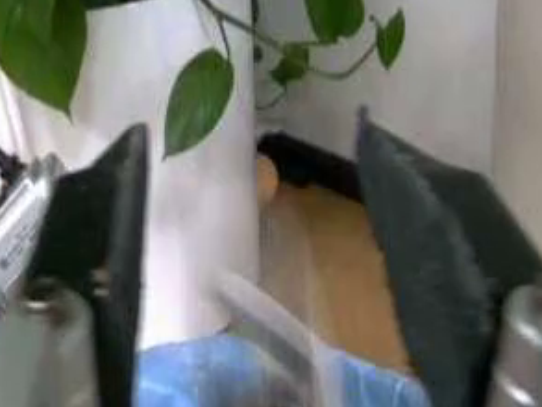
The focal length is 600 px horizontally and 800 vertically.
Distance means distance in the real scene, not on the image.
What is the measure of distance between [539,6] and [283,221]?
0.814 meters

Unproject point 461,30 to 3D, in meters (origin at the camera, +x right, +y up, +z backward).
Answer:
(0.293, 0.203, -0.967)

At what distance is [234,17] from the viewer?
780 mm

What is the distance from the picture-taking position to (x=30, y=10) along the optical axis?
55.3cm

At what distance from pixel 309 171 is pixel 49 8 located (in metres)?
0.769

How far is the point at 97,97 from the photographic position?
736mm

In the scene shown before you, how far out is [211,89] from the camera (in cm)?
61.3

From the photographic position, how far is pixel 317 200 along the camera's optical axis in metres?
1.208

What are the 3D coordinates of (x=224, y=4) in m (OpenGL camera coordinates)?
(-0.062, 0.195, -0.772)

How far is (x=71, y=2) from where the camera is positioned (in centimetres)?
58.5

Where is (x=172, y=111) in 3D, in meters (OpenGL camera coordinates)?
(-0.103, 0.071, -0.614)

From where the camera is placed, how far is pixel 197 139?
2.030 feet

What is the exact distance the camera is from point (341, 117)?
118.3 centimetres

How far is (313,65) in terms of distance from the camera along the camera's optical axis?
1.175 metres
